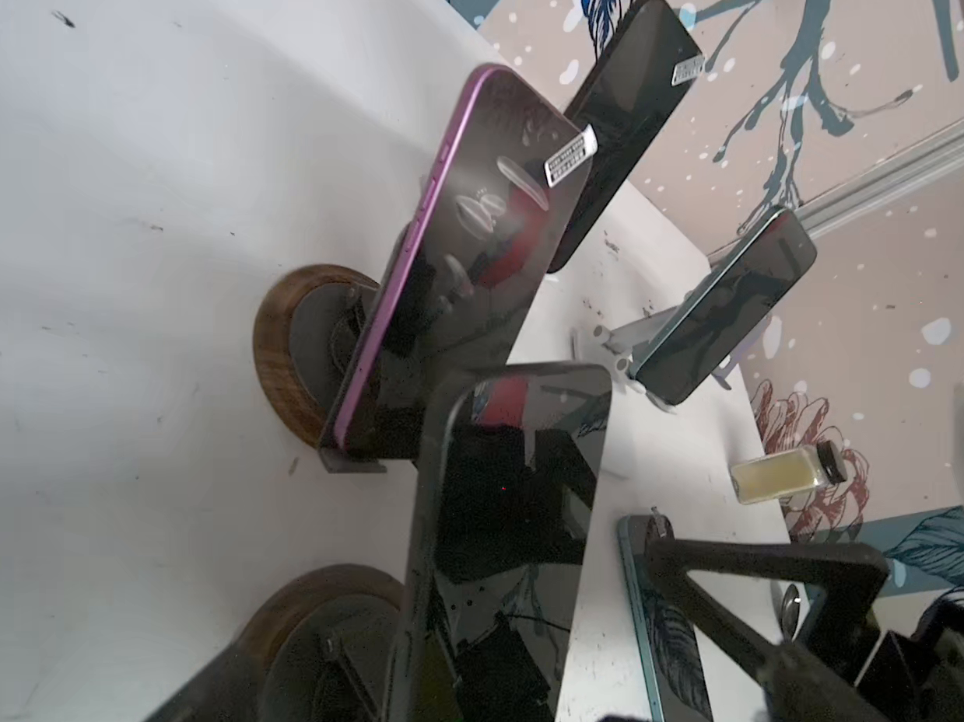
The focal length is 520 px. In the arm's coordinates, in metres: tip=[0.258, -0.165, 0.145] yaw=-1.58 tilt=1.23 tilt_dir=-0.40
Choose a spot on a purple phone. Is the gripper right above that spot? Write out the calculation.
Purple phone: pixel (473, 254)
Where the gripper would land: (206, 696)
Offset right in the picture: about 0.019 m
Offset up in the picture: about 0.134 m
Picture right, in the arm's axes = (cos(yaw), sin(yaw)) = (cos(-1.58), sin(-1.58)) = (-0.009, -1.000)
Picture up, in the arm's axes = (-sin(yaw), cos(yaw)) = (1.000, -0.009)
Move = offset right * picture right + offset up * picture up = 0.019 * (-0.009, -1.000) + 0.134 * (1.000, -0.009) = (0.134, -0.020) m
Target = tip + move = (0.258, -0.165) + (0.134, -0.020) = (0.392, -0.185) m
Distance to move = sqrt(0.134^2 + (-0.020)^2) = 0.135 m
Lined up (within 0.02 m)? 0.135 >= 0.02, so no
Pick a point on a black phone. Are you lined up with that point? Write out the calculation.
Black phone: pixel (773, 254)
Where the gripper would land: (206, 696)
Offset right in the picture: about 0.231 m
Offset up in the picture: about 0.244 m
Picture right, in the arm's axes = (cos(yaw), sin(yaw)) = (cos(-1.58), sin(-1.58)) = (-0.009, -1.000)
Picture up, in the arm's axes = (-sin(yaw), cos(yaw)) = (1.000, -0.009)
Move = offset right * picture right + offset up * picture up = 0.231 * (-0.009, -1.000) + 0.244 * (1.000, -0.009) = (0.242, -0.233) m
Target = tip + move = (0.258, -0.165) + (0.242, -0.233) = (0.500, -0.398) m
Distance to move = sqrt(0.242^2 + (-0.233)^2) = 0.336 m
Lined up (within 0.02 m)? 0.336 >= 0.02, so no
